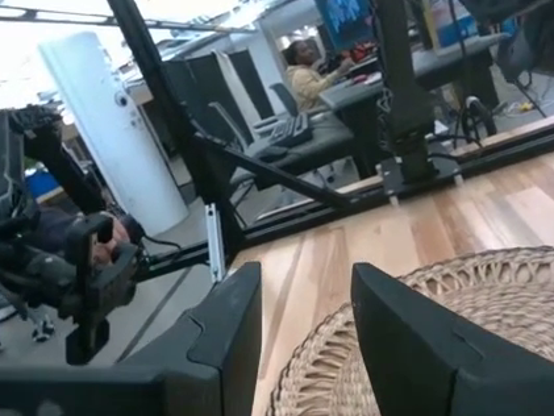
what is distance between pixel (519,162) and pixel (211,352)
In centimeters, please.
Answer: Just about 73.7 centimeters.
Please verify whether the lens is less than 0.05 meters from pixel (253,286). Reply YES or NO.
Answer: NO.
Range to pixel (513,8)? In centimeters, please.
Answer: Its depth is about 32.9 centimeters.
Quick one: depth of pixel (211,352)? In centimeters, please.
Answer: Close to 6.3 centimeters.
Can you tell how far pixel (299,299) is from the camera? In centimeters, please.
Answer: Depth: 56.5 centimeters.
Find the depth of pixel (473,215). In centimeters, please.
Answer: Depth: 58.4 centimeters.
